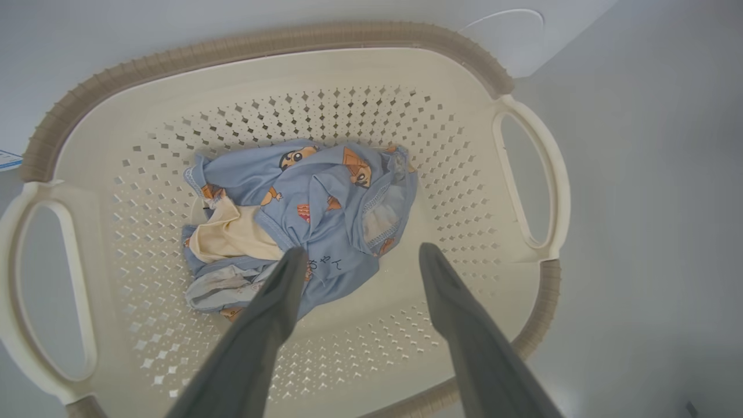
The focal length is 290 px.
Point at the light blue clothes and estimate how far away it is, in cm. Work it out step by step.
Position in the image: (313, 198)
Edges: (181, 232), (406, 225)
Span in pixels = √((406 - 181)² + (232 - 225)²) = 225 px
True span ≈ 19.4 cm
Depth = focal length · true span / span in pixels = 290 · 19.4 / 225 = 25.0 cm
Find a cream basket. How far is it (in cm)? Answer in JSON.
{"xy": [348, 99], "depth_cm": 23.4}
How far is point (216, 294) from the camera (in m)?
0.232
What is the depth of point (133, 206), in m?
0.193
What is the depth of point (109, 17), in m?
0.131
